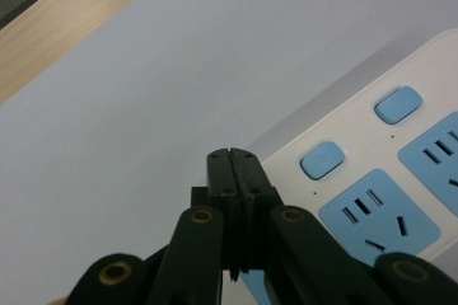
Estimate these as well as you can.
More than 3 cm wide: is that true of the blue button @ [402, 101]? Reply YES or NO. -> NO
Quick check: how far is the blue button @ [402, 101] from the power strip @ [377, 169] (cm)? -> 3.4 cm
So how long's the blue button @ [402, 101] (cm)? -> 1.9 cm
